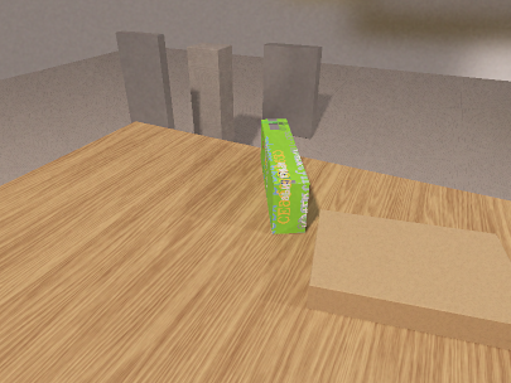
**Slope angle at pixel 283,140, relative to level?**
around 0 degrees

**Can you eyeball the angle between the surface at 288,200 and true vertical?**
around 0 degrees

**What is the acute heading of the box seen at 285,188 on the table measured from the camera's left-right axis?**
around 87 degrees

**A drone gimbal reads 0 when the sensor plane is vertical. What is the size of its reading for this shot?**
around 33 degrees

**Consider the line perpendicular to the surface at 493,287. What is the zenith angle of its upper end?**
around 0 degrees

